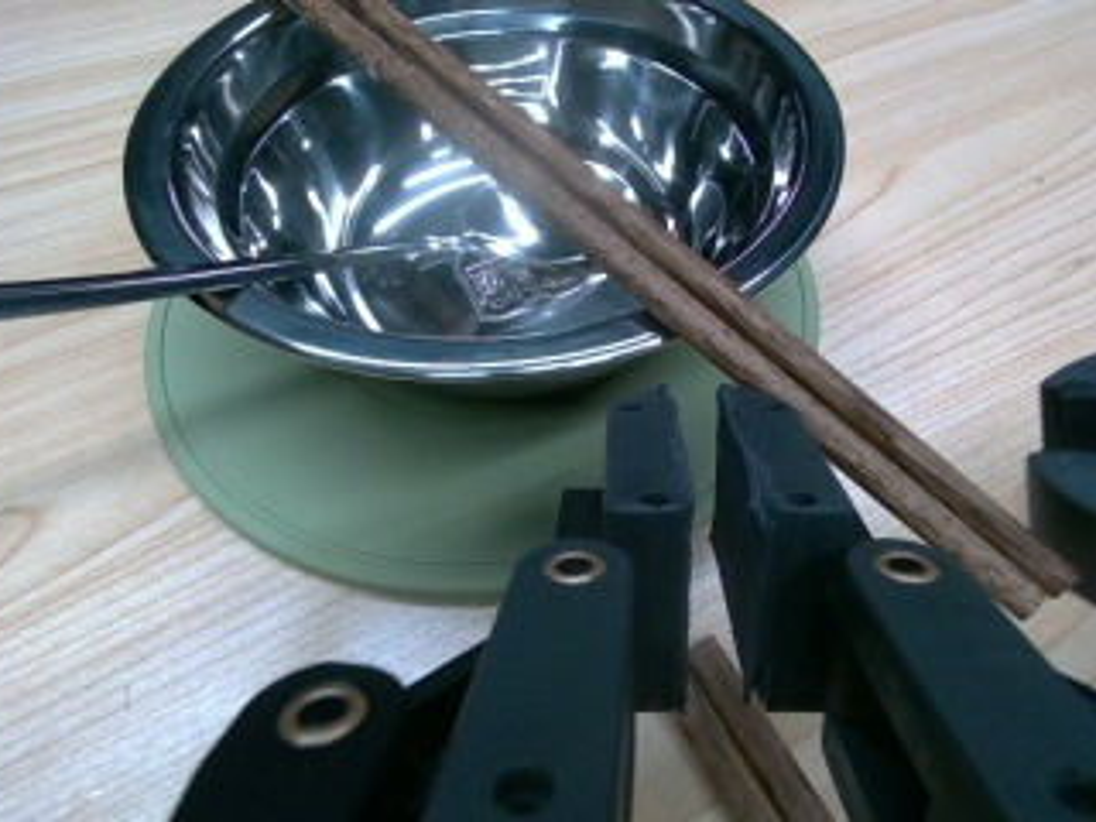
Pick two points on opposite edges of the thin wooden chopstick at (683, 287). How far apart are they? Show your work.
Physical size: about 1.0 cm
Endpoints: (658, 318), (704, 263)
Size in pixels = sqrt((704 - 658)^2 + (318 - 263)^2) = 72 px
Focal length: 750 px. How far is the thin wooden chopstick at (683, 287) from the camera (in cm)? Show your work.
Distance from the camera = focal length * physical size / size in pixels = 750 * 1.0 / 72 = 10.4 cm
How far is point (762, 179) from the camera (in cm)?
15.3
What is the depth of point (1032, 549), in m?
0.091
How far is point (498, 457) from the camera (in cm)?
15.7
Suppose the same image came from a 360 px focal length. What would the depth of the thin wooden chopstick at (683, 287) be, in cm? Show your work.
Distance from the camera = focal length * physical size / size in pixels = 360 * 1.0 / 72 = 5.0 cm
